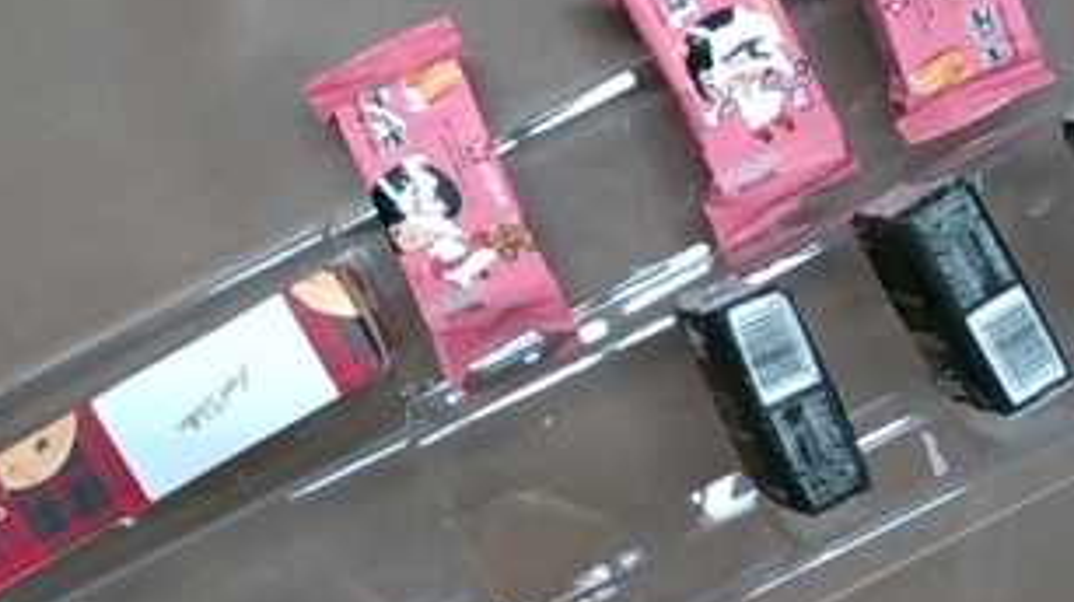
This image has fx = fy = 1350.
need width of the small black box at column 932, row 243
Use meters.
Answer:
0.038 m
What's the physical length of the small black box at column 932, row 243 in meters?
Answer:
0.077 m or so.
